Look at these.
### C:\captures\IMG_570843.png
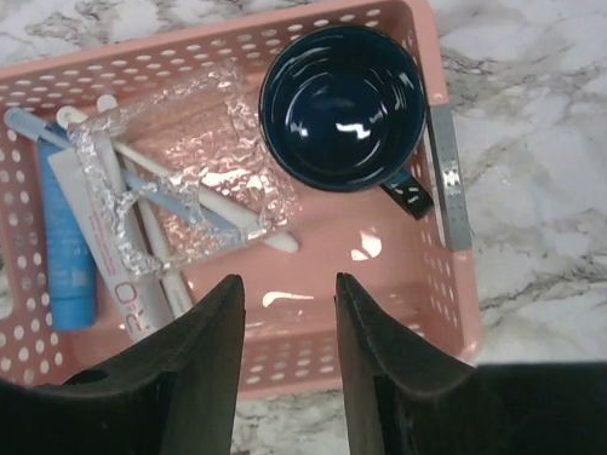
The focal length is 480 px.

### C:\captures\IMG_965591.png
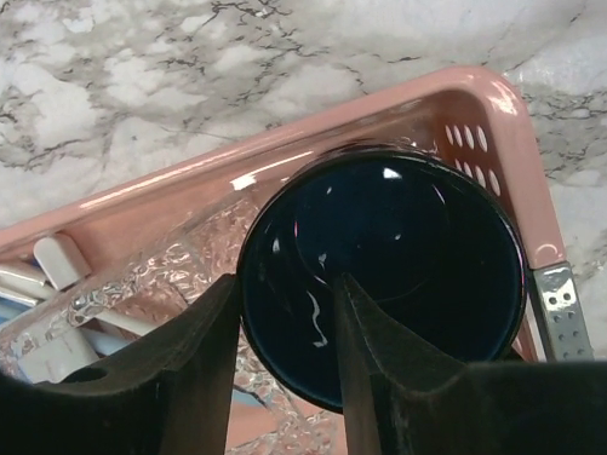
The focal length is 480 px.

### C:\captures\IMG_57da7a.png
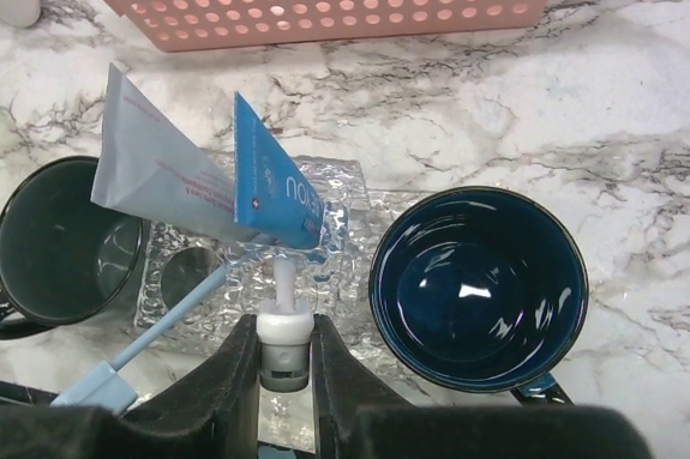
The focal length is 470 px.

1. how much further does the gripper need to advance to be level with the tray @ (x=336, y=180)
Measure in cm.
9.5 centimetres
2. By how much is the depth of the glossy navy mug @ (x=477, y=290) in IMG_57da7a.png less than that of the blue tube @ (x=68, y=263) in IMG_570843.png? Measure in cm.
5.0 centimetres
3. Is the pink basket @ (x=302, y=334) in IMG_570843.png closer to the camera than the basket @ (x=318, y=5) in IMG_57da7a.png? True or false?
false
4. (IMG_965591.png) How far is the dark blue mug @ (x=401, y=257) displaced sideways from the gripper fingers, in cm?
right: 4.0 centimetres
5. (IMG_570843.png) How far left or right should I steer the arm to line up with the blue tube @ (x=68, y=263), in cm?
left: 15.9 centimetres
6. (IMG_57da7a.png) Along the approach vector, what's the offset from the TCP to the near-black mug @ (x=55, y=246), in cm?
11.3 centimetres
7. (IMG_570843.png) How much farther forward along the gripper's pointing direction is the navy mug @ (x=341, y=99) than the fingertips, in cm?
15.6 centimetres
